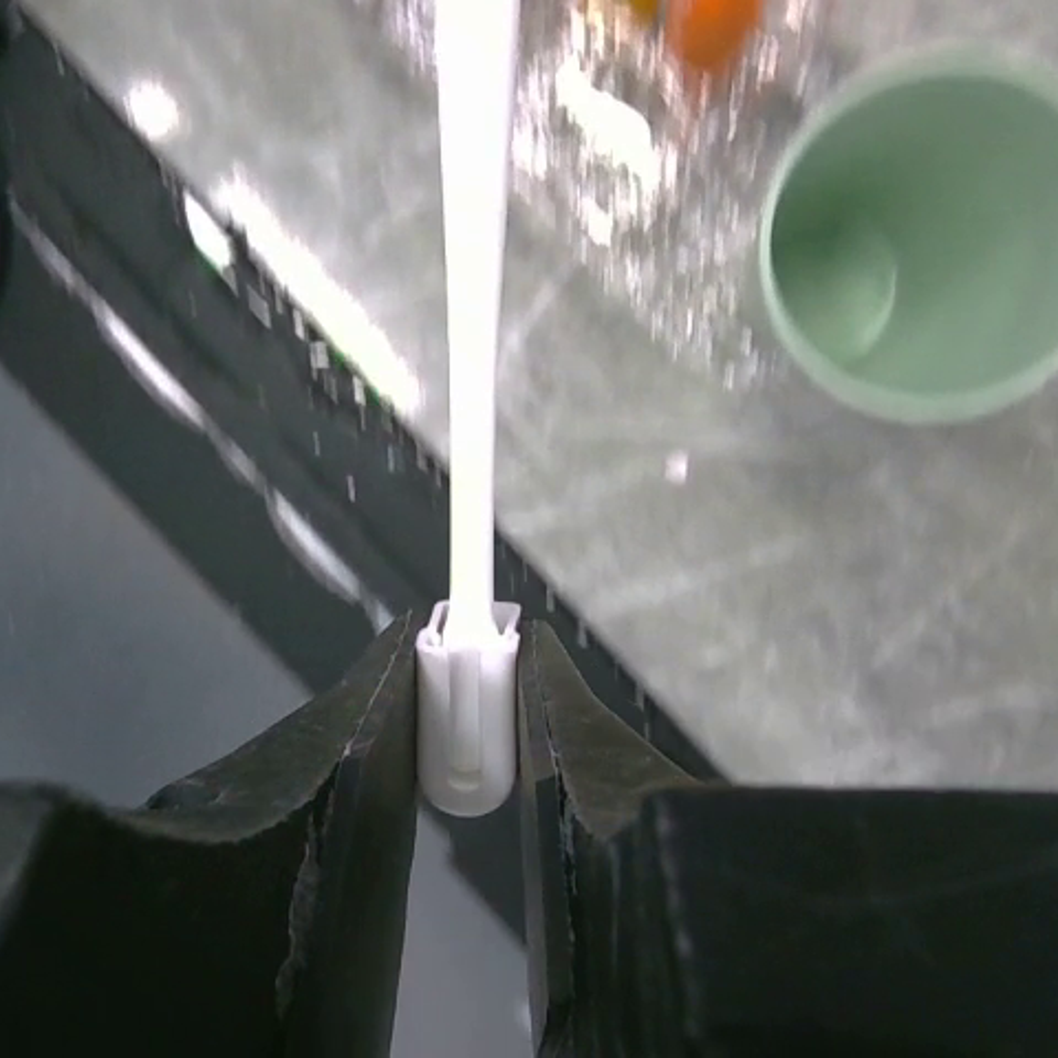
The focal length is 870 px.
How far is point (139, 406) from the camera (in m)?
0.38
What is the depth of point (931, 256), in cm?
30.0
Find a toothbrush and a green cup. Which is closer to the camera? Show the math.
Toothbrush: at (468, 649), depth: about 12.6 cm
Green cup: at (948, 230), depth: about 28.0 cm
Comparison: 12.6 < 28.0
Closer: toothbrush
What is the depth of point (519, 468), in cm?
37.0
